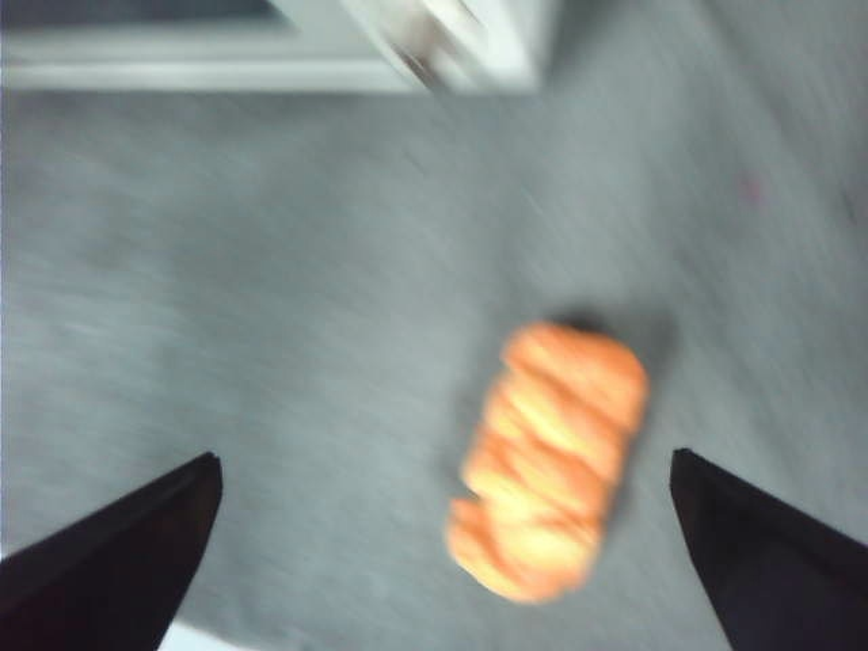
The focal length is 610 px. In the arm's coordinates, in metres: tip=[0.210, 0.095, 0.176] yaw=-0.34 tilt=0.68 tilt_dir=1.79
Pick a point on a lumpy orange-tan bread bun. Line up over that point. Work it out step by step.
Lumpy orange-tan bread bun: pixel (562, 417)
Going straight down, the gripper lands at: (570, 458)
Offset right in the picture ≈ -0.003 m
Offset up in the picture ≈ 0.016 m
Picture right, in the arm's axes = (cos(yaw), sin(yaw)) = (cos(-0.34), sin(-0.34)) = (0.943, -0.333)
Picture up, in the arm's axes = (-sin(yaw), cos(yaw)) = (0.333, 0.943)
Move = offset right × picture right + offset up × picture up = -0.003 × (0.943, -0.333) + 0.016 × (0.333, 0.943) = (0.002, 0.016) m
Target = tip + move = (0.210, 0.095) + (0.002, 0.016) = (0.212, 0.111) m
Distance to move = √(0.002² + 0.016²) = 0.016 m
Lined up to begin with (within 0.02 m)? 0.016 < 0.02, so yes
